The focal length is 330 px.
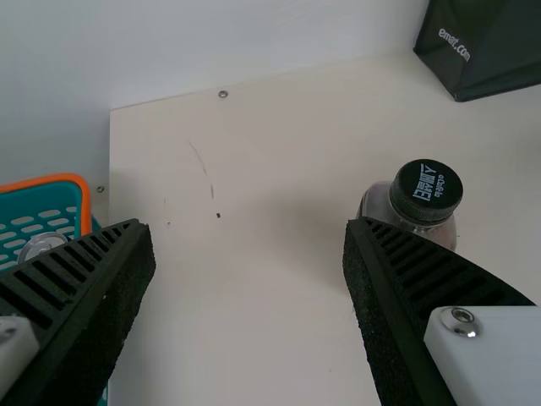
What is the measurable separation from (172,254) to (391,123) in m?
0.329

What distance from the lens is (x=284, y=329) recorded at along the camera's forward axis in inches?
12.42

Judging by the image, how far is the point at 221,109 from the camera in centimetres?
47.5

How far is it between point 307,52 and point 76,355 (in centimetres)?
50.1

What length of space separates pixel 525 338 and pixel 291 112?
0.430 meters

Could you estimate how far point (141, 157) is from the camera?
43.6 cm

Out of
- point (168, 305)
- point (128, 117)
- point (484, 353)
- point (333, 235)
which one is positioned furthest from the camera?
point (128, 117)

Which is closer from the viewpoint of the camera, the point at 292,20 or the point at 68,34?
the point at 68,34

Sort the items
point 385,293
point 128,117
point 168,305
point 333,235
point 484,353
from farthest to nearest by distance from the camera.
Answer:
1. point 128,117
2. point 333,235
3. point 168,305
4. point 385,293
5. point 484,353

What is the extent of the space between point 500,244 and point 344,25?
35.1 centimetres

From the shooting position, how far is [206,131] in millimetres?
455

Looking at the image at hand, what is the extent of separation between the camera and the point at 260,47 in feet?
1.534

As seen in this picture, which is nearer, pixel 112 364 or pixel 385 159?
pixel 112 364

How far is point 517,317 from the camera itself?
6.7 cm

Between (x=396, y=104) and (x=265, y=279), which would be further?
(x=396, y=104)

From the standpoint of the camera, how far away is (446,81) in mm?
470

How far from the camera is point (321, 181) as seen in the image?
40.3 cm

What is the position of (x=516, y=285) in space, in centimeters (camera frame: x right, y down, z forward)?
(24.5, 8.7, 32.6)

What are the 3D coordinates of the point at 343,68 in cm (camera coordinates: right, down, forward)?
(11.3, -20.0, 51.0)

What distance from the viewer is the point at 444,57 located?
468 millimetres

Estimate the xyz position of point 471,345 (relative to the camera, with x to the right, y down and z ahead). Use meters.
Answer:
(0.038, 0.028, 0.062)

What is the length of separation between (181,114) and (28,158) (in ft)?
0.869

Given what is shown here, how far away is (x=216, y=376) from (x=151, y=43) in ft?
1.305
